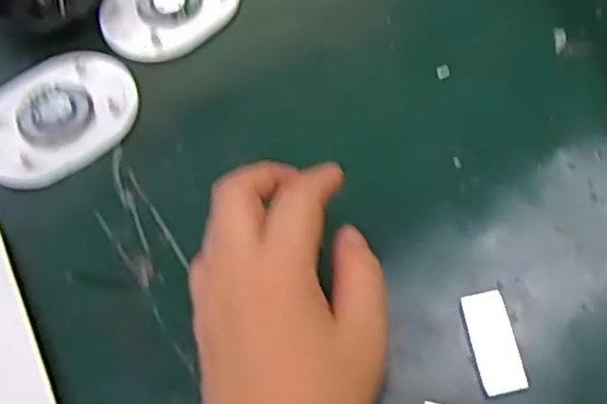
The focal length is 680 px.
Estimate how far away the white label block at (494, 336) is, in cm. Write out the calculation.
Edges: (478, 293), (507, 394)
Physical size ≈ 5.0 cm
Size in pixels = sqrt((507 - 478)^2 + (394 - 293)^2) = 105 px
Distance = focal length * physical size / size in pixels = 680 * 5.0 / 105 = 32.4 cm
